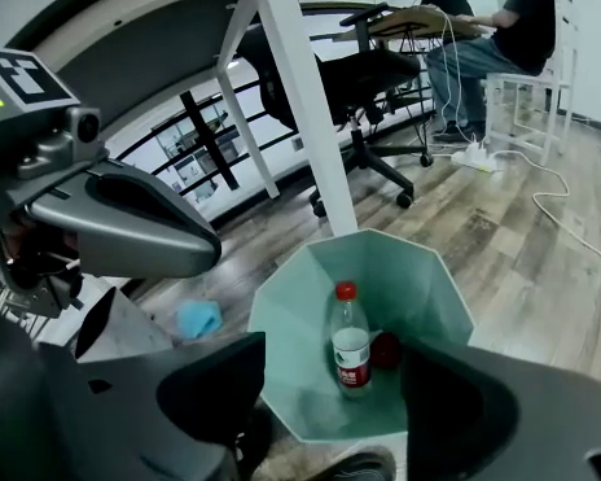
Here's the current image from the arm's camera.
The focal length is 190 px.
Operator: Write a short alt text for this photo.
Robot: A gripper's view looking down into an open container on an office floor, with desks and a chair nearby.
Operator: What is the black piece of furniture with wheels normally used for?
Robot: Sitting at a desk
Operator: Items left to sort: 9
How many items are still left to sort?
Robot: 9 items
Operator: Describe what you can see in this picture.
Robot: A pale green bin holding a red-capped plastic bottle and a dark red object stands on a wood-look floor, with gripper parts in the foreground and an office chair, desks and a seated person behind.
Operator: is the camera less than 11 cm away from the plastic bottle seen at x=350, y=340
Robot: No.
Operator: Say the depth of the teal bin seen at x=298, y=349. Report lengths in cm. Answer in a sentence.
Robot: The distance from the camera to the teal bin seen at x=298, y=349 is 26.2 cm.
